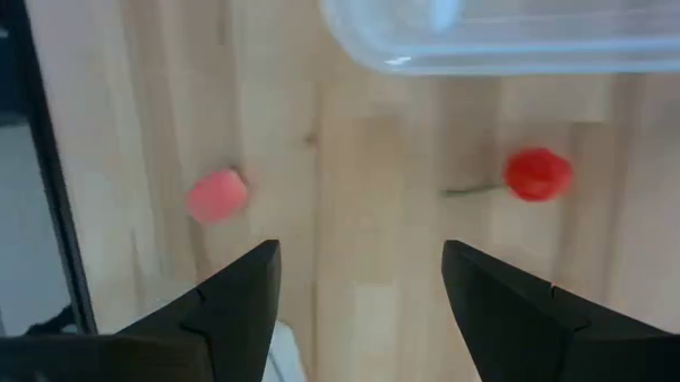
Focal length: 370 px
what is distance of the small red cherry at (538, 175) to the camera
16.8 cm.
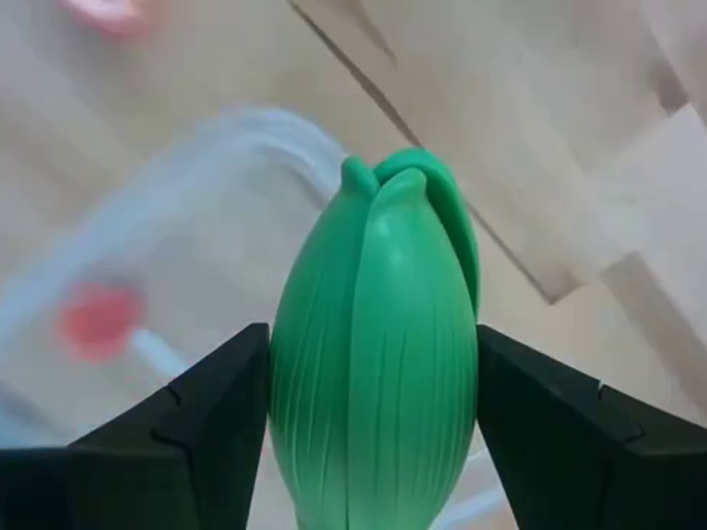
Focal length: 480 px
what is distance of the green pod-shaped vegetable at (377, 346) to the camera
8.6 cm.
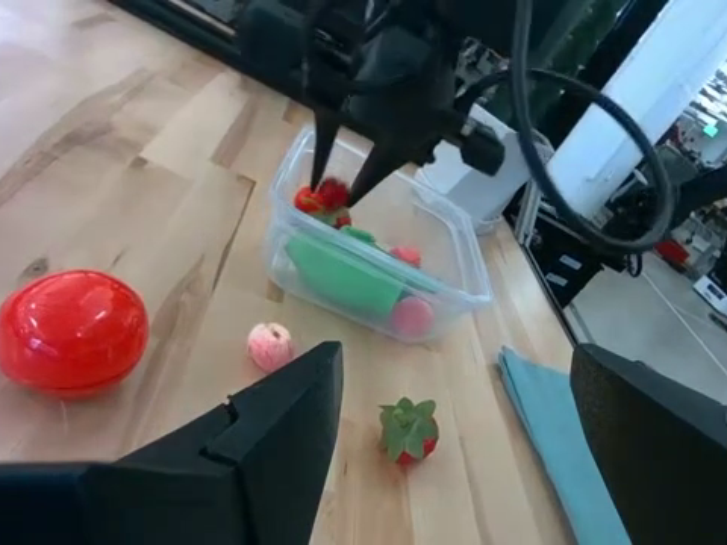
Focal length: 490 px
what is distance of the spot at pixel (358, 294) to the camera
35.4 cm.
